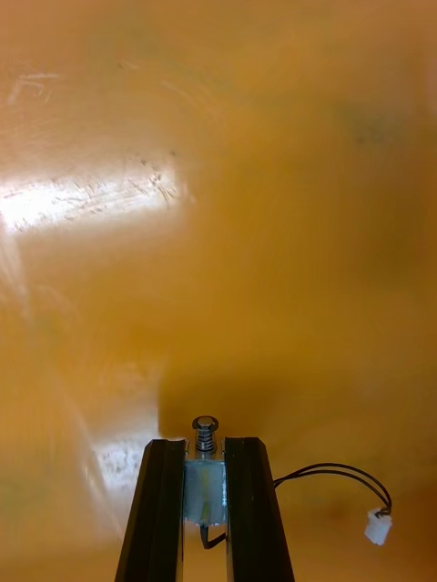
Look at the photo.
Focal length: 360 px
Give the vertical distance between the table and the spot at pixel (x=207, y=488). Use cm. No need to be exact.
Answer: 2 cm
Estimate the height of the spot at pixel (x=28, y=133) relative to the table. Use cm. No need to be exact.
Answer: 0 cm
